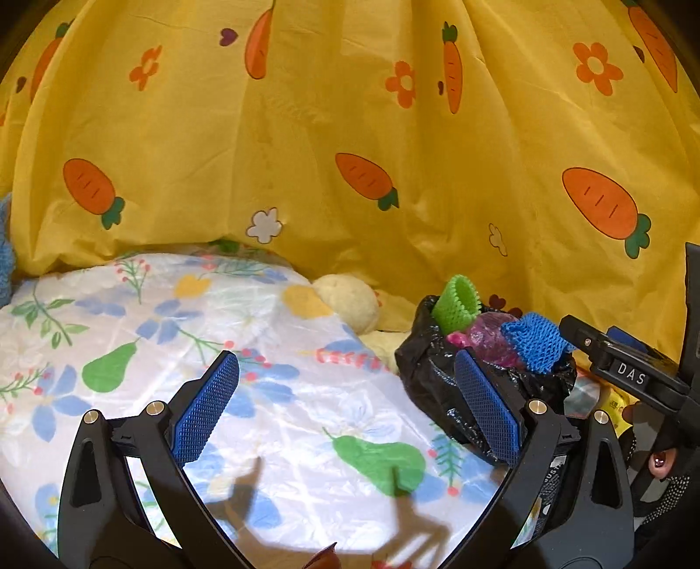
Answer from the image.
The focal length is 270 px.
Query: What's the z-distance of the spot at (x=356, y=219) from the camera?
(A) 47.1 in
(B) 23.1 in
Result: (B) 23.1 in
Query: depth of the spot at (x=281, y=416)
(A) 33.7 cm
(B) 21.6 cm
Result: (B) 21.6 cm
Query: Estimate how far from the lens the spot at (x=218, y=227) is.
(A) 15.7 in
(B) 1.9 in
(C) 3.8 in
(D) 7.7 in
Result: (A) 15.7 in
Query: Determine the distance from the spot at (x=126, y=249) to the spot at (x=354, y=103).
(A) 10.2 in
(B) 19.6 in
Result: (B) 19.6 in
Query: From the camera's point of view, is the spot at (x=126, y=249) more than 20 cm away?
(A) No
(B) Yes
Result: (B) Yes
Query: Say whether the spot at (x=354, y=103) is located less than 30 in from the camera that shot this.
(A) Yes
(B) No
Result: (A) Yes
